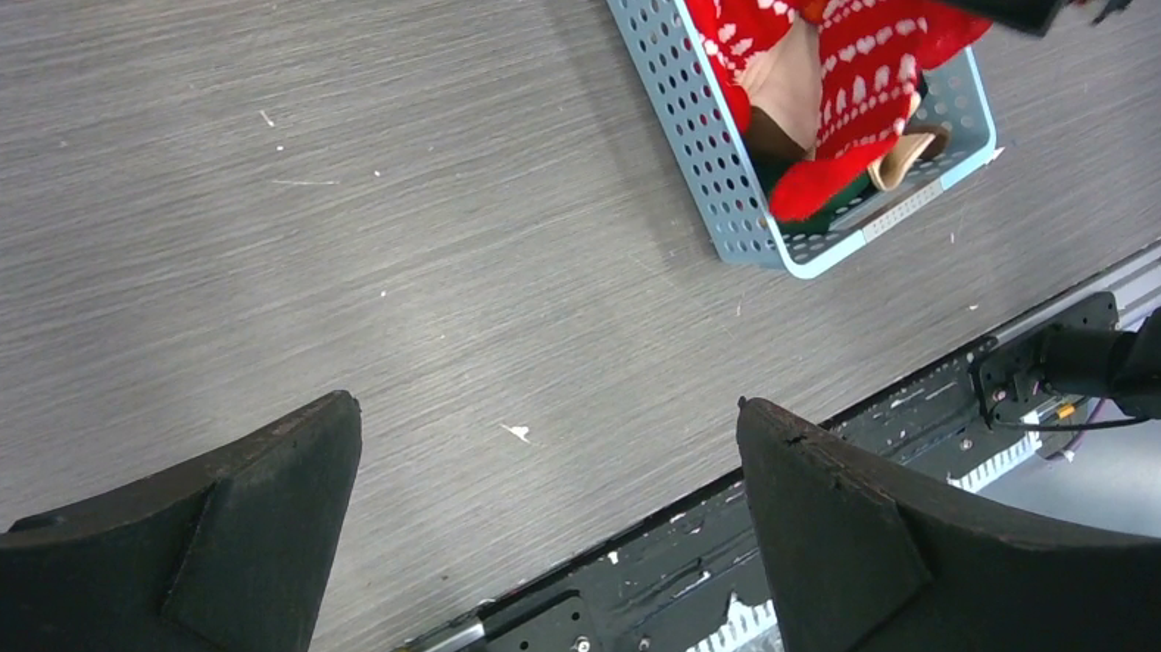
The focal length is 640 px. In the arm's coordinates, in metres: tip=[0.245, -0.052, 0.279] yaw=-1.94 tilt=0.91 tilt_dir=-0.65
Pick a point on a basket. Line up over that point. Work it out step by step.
Basket: at (785, 253)
Spot straight below the gripper: (409, 349)
Gap right in the image ≈ 0.219 m
Gap up in the image ≈ 0.060 m
Image right, in the arm's axes = (cos(yaw), sin(yaw)) = (cos(-1.94), sin(-1.94)) = (-0.361, -0.933)
Image up, in the arm's axes = (-sin(yaw), cos(yaw)) = (0.933, -0.361)
Move = gap right · image right + gap up · image up = 0.219 · (-0.361, -0.933) + 0.060 · (0.933, -0.361) = (-0.023, -0.226) m
Goal = tip + move = (0.245, -0.052) + (-0.023, -0.226) = (0.222, -0.278) m
Distance to move = √((-0.023)² + (-0.226)²) = 0.227 m
Lined up before the move (within 0.02 m)? 0.227 ≥ 0.02, so no
